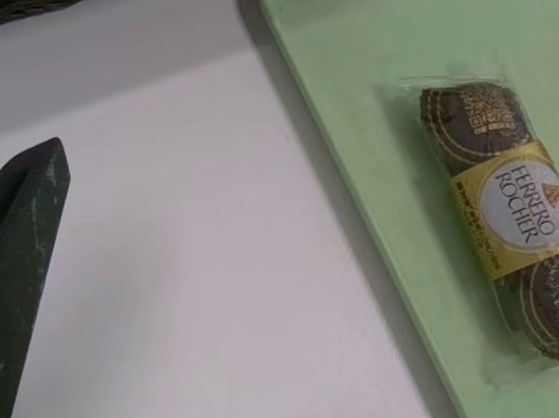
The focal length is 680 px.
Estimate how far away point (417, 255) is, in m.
0.277
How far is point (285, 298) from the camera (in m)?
0.268
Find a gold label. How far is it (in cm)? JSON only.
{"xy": [511, 197], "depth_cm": 25.6}
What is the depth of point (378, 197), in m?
0.283
